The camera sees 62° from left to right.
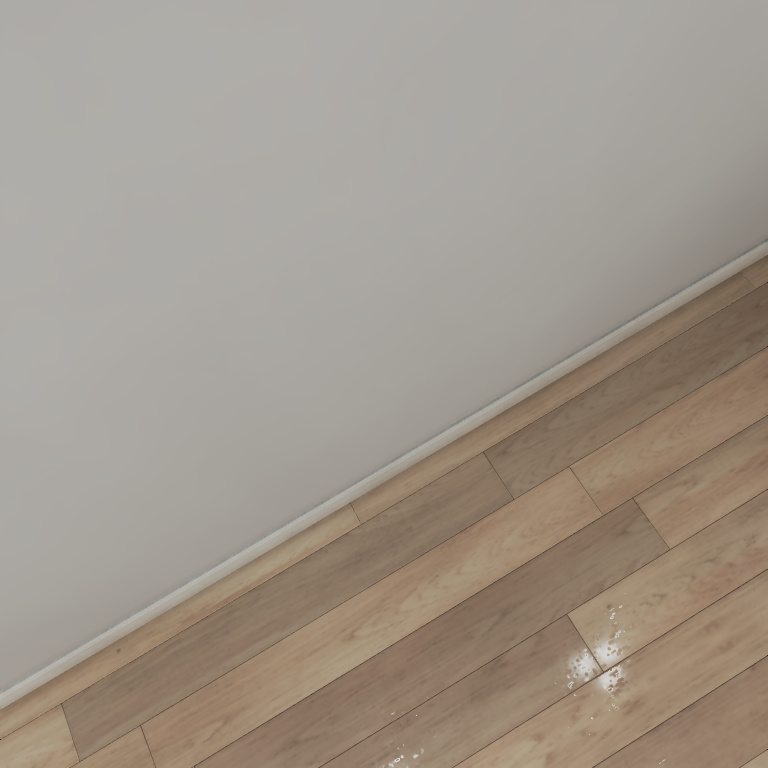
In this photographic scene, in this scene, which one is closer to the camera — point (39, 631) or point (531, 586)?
point (39, 631)

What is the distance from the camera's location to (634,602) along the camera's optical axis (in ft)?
4.833

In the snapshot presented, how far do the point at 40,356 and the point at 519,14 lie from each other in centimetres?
53.7

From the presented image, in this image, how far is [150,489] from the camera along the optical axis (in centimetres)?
98.9

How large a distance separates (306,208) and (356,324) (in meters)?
0.272

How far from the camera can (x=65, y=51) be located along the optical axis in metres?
0.394

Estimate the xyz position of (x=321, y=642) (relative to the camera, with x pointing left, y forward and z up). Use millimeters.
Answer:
(149, 1531, -616)

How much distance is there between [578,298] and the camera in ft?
4.166

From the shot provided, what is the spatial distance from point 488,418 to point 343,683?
2.374 feet

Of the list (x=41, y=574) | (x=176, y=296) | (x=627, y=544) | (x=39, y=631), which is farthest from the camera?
(x=627, y=544)

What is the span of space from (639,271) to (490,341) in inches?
14.74

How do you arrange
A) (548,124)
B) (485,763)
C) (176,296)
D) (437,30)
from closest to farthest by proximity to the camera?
1. (437,30)
2. (176,296)
3. (548,124)
4. (485,763)

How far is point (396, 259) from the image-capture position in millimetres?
796

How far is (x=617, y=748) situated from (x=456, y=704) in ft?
1.149

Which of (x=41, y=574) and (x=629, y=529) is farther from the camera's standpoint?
(x=629, y=529)

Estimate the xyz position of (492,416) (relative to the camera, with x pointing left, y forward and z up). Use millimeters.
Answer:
(-279, 1650, -83)

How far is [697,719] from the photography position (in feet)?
4.525

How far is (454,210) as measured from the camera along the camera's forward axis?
77.0cm

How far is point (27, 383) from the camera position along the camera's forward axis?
0.635 meters

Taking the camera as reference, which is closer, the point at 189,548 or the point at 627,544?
the point at 189,548

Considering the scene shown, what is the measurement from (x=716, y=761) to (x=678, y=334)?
980mm

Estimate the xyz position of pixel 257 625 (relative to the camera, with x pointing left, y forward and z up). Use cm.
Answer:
(30.8, 156.3, -58.7)

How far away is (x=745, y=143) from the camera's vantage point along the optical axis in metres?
1.052
